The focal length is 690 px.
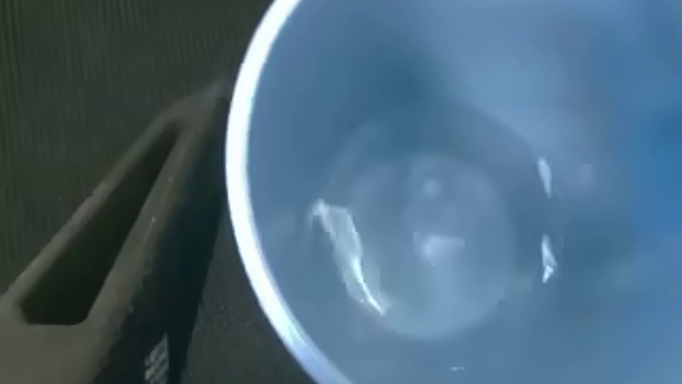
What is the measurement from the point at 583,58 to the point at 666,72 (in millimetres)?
16

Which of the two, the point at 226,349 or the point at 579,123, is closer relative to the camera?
the point at 579,123

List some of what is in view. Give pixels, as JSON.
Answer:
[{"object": "periwinkle-blue cup", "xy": [518, 171]}]

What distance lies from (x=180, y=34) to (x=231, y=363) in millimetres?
85

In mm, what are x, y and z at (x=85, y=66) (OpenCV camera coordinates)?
(-63, -32, 179)

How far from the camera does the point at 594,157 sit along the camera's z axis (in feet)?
0.410

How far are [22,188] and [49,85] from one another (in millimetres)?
26

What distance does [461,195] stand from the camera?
0.145m

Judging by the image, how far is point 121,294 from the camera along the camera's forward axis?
3.44 inches

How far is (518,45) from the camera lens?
0.121 metres

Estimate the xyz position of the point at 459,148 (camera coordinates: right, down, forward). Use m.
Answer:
(0.025, -0.009, 0.142)

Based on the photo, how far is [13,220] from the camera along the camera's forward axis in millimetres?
171

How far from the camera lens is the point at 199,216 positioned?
0.353ft

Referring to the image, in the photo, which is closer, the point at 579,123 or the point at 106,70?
the point at 579,123

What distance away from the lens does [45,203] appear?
0.564 ft

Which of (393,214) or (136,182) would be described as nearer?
(136,182)

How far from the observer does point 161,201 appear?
3.90 inches

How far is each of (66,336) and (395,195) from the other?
3.01 inches
